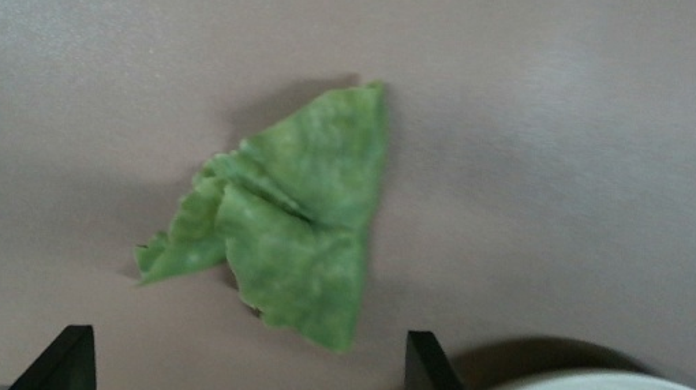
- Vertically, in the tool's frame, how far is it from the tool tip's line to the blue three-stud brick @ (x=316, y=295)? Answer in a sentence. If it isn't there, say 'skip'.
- skip
